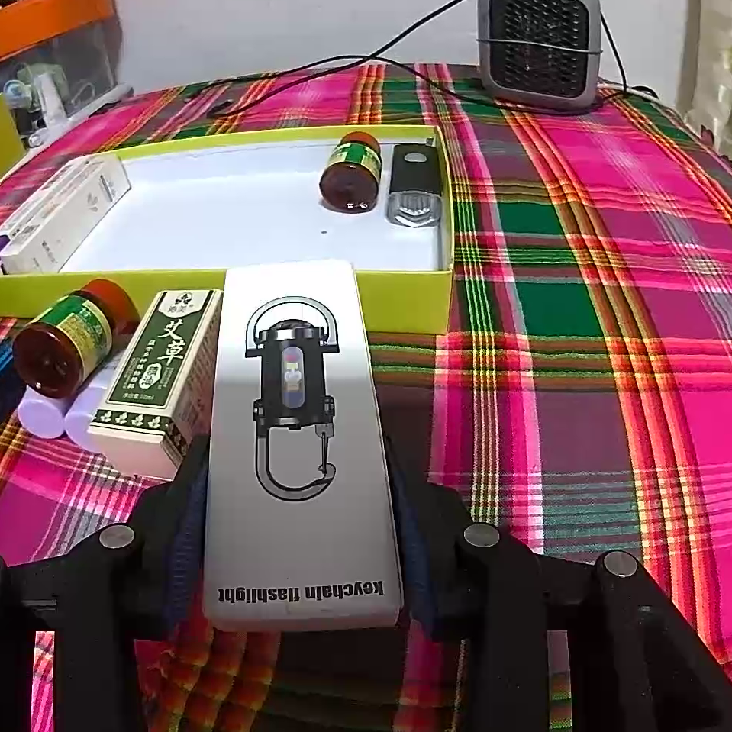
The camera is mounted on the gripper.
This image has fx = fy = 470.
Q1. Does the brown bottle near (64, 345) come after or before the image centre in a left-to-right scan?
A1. before

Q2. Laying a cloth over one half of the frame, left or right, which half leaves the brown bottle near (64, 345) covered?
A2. left

